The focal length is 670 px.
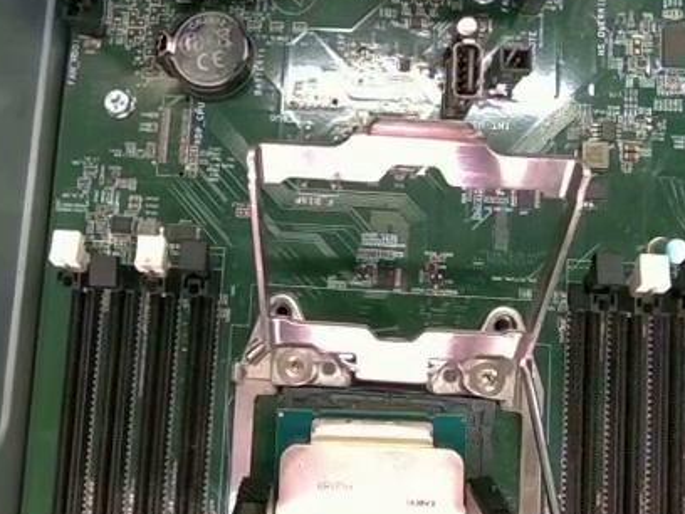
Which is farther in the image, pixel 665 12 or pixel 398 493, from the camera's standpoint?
pixel 665 12

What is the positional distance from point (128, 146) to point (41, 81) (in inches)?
1.09

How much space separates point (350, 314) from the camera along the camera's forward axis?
0.169 metres

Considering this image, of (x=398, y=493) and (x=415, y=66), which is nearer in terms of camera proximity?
(x=398, y=493)

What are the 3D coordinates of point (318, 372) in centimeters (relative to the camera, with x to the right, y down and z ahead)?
(-0.6, 2.8, 16.2)

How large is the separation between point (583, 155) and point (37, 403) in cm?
15.2

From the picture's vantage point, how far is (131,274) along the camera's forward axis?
163mm

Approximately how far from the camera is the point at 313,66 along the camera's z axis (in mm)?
173

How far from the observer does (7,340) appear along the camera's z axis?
0.161m

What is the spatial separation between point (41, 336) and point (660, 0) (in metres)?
0.182

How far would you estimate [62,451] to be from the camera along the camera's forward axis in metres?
0.165

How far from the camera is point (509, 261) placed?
16.9 centimetres

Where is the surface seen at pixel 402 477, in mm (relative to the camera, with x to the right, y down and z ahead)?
(13, 47, 145)

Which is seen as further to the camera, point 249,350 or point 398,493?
point 249,350

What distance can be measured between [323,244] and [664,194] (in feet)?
0.286

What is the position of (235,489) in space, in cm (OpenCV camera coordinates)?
(-2.6, 5.7, 16.5)

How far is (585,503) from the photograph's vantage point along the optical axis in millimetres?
162

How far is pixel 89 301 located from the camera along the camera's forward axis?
0.543 feet

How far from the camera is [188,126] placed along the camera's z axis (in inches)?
6.77
